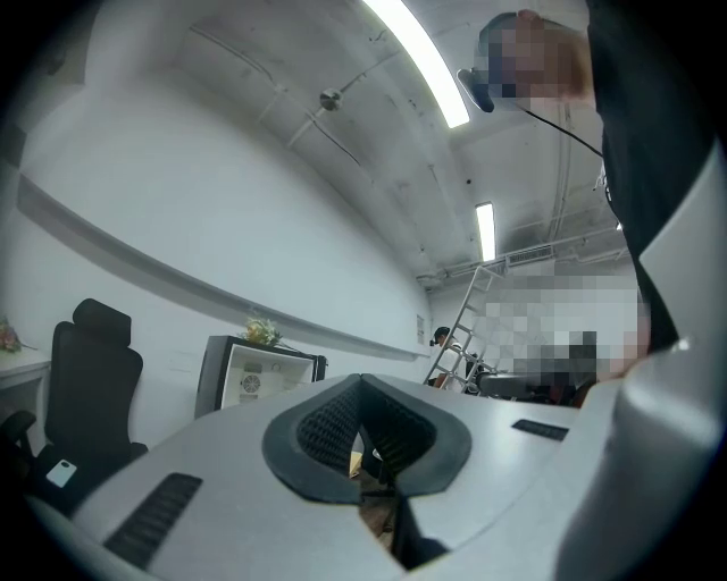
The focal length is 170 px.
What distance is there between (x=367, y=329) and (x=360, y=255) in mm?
920

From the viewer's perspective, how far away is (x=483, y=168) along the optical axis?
174.0 cm

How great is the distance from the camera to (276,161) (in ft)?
4.457

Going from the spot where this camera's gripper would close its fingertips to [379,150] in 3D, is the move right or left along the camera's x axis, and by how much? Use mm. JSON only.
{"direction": "right", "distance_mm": 196}

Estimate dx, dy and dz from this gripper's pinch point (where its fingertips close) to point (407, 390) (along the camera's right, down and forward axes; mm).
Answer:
(15, -1, -30)

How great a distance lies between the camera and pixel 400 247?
2.942 m

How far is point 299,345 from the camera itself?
1.366 m

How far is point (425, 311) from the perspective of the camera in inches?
143.05

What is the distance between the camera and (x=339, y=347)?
5.579 feet

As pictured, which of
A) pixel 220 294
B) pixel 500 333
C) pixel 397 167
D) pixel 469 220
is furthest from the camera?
pixel 469 220

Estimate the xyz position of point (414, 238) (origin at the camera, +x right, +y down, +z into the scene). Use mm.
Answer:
(783, -785, 2511)

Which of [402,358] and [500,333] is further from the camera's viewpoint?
[402,358]

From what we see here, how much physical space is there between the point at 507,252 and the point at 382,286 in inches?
104.34

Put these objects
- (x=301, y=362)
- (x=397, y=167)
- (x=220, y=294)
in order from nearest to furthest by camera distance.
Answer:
(x=301, y=362)
(x=220, y=294)
(x=397, y=167)

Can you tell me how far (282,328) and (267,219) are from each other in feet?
2.922

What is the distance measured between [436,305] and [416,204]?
96.47 inches

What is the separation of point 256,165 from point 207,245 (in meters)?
0.894

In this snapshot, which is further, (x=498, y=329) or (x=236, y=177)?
(x=236, y=177)

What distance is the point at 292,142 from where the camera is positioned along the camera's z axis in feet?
4.641

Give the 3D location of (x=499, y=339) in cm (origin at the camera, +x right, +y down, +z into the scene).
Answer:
(19.8, 7.3, 20.5)

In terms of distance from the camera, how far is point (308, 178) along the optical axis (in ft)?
5.493

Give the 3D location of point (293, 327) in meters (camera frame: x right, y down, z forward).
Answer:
(-0.580, 0.315, 1.360)

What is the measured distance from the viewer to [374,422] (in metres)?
0.084

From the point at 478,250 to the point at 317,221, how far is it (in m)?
3.012

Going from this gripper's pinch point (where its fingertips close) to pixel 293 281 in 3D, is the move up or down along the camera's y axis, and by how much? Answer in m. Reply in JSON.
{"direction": "up", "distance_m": 0.117}

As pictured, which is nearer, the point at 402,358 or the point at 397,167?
the point at 397,167

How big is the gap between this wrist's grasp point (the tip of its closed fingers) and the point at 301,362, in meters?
0.774
